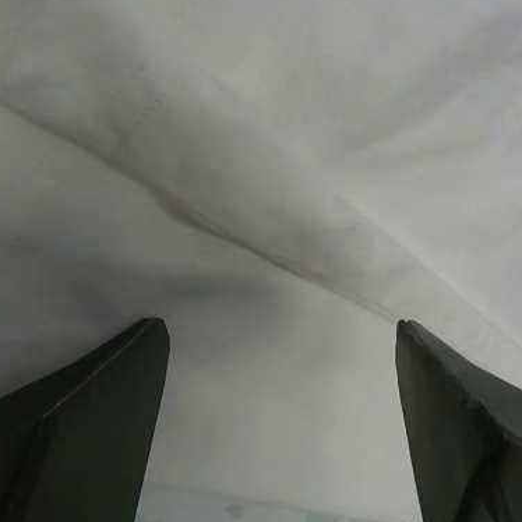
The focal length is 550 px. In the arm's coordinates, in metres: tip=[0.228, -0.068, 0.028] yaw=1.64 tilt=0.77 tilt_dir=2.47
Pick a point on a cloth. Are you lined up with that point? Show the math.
Cloth: pixel (465, 103)
Going straight down, the gripper lands at: (242, 302)
Gap right in the picture ≈ 0.094 m
Gap up in the picture ≈ 0.057 m
Picture right, in the arm's axes = (cos(yaw), sin(yaw)) = (cos(1.64), sin(1.64)) = (-0.069, 0.998)
Picture up, in the arm's axes = (-sin(yaw), cos(yaw)) = (-0.998, -0.069)
Move = gap right × picture right + gap up × picture up = 0.094 × (-0.069, 0.998) + 0.057 × (-0.998, -0.069) = (-0.063, 0.090) m
Goal = tip + move = (0.228, -0.068) + (-0.063, 0.090) = (0.165, 0.022) m
Length of the move = √((-0.063)² + 0.090²) = 0.110 m
Lined up (within 0.02 m)? 0.110 ≥ 0.02, so no
